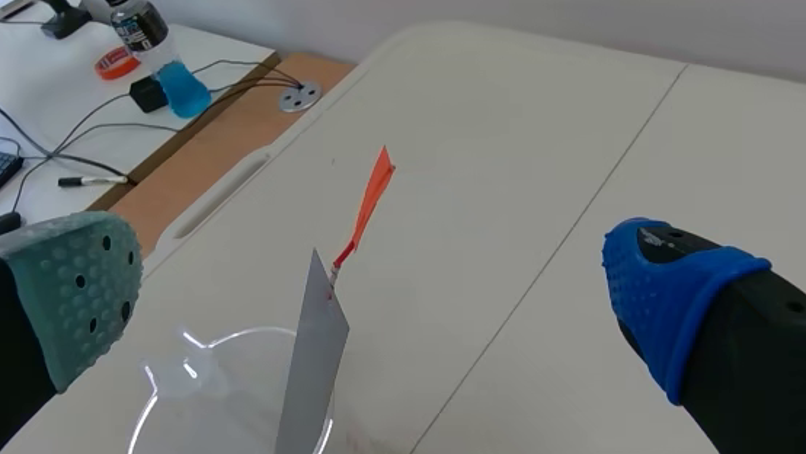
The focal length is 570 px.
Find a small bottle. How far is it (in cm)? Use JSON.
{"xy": [136, 19], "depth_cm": 84.7}
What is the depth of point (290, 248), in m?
0.414
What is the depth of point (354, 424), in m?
0.313
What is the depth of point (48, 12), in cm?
150.5
